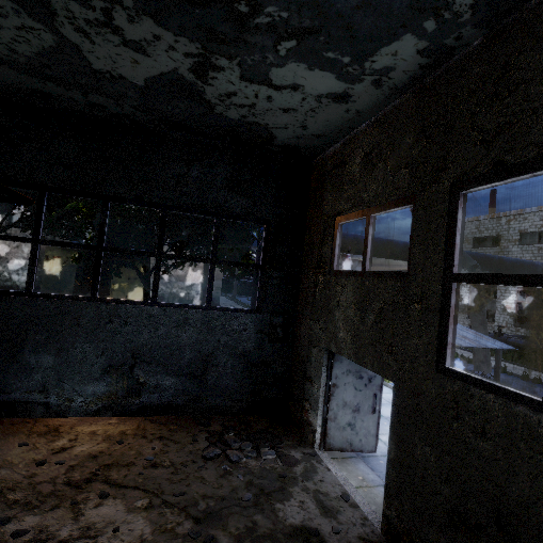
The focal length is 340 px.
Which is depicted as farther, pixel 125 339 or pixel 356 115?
pixel 125 339

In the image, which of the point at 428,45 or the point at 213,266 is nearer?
the point at 428,45

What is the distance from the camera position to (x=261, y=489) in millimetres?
5940

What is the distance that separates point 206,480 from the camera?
19.7 ft

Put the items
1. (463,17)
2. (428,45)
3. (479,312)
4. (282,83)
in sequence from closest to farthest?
1. (463,17)
2. (428,45)
3. (282,83)
4. (479,312)

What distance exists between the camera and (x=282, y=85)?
229 inches

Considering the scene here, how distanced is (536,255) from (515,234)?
2.55m

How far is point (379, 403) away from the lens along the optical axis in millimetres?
7648

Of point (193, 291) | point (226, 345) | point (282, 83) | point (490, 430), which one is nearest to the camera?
point (490, 430)

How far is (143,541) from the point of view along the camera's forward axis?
4.57 metres

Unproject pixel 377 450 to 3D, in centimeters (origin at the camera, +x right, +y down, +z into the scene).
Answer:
(241, 410, 799)

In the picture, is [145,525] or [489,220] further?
[489,220]

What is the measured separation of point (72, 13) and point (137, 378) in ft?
23.1

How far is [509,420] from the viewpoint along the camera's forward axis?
3.50 metres

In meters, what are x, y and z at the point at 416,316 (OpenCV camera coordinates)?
(2.06, 0.63, 4.90)

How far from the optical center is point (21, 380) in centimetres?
747

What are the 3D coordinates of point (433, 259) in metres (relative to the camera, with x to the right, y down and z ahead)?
(2.22, -0.17, 4.68)

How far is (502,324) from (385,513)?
29.5 m

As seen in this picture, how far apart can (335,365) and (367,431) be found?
162 centimetres

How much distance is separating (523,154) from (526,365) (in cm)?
2213

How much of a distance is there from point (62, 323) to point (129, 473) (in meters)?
3.63

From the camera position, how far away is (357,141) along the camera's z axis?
277 inches

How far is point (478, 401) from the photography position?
385cm
